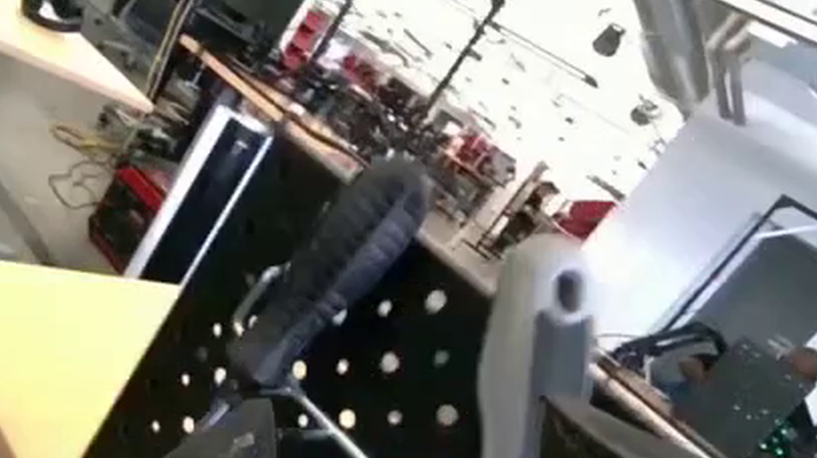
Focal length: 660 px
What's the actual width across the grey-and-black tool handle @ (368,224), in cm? 2.4 cm wide.
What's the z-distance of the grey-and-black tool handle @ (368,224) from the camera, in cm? Around 19.5 cm.
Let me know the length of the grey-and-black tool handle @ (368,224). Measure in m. 0.084 m or so.
